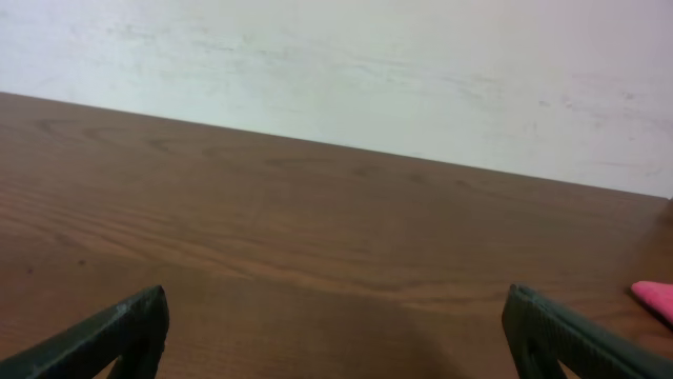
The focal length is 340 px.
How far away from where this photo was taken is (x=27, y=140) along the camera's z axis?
0.49m

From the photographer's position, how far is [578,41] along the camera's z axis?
50.8 cm

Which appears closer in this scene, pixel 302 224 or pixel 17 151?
pixel 302 224

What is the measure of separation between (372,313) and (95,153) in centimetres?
44.9

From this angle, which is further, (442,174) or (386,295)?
(442,174)

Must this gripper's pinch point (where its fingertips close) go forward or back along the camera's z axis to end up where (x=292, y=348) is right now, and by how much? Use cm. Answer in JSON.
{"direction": "forward", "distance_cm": 17.1}

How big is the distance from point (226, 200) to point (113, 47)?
382 mm

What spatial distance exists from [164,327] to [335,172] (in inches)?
17.34

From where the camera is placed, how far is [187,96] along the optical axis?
60.2 centimetres

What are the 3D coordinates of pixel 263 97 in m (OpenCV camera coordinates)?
(-0.121, -0.156, 0.589)

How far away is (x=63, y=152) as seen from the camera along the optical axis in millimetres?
478

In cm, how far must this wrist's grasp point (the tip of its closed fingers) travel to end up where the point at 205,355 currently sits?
20.5

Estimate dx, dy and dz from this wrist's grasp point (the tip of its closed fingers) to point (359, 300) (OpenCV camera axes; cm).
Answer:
(2.4, 6.9, 22.1)

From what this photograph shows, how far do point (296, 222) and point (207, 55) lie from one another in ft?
1.14

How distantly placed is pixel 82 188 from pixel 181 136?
0.19 m

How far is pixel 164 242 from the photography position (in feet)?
1.14

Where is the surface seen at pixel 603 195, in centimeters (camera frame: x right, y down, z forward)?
(46.4, 1.3, 58.2)

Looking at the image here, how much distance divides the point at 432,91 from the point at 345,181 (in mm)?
215

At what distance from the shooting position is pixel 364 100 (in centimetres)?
57.6

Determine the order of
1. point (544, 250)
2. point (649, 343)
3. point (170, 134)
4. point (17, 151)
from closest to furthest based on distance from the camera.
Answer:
point (649, 343) → point (544, 250) → point (17, 151) → point (170, 134)

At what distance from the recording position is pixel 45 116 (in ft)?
1.88

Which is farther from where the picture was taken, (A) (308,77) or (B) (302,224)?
(A) (308,77)

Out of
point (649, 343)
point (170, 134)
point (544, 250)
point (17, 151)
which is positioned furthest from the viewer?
point (170, 134)

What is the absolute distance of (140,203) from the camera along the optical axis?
398 millimetres

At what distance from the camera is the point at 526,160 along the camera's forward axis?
0.60 metres

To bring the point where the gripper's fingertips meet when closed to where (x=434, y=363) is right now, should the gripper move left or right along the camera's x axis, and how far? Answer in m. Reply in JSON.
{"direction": "right", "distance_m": 0.081}

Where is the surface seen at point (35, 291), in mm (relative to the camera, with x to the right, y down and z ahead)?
(-247, 86, 280)
